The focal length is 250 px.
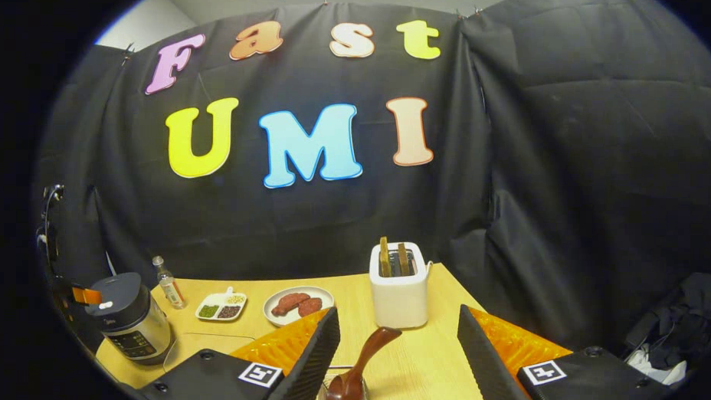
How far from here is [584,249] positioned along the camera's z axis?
53.0 centimetres

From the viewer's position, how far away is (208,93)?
808mm

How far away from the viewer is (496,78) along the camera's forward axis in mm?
888

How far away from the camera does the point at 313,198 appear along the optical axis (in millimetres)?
895

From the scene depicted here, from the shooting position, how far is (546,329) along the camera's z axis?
549 mm

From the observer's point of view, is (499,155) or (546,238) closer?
(546,238)

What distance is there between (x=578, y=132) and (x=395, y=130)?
706 mm

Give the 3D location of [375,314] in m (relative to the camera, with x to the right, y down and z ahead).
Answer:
(0.037, 0.285, 0.488)

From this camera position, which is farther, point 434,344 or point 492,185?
point 492,185

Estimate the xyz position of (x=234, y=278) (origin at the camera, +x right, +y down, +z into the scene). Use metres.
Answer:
(-0.504, 0.345, 0.863)

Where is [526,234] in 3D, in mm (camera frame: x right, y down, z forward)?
(649, 148, 766)

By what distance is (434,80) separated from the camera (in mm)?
981

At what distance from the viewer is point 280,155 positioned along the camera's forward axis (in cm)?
86.9

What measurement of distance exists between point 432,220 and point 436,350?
69.1cm

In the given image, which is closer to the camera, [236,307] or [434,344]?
[434,344]

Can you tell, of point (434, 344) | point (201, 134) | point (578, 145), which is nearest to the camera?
point (434, 344)

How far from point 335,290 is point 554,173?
0.880m

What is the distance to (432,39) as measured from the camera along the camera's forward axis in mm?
978

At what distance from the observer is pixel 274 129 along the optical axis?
2.817 feet

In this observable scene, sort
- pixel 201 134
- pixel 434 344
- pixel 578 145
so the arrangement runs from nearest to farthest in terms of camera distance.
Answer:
pixel 434 344 < pixel 578 145 < pixel 201 134

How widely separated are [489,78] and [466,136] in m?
0.379

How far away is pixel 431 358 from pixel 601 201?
0.720 metres

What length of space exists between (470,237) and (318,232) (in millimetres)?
623
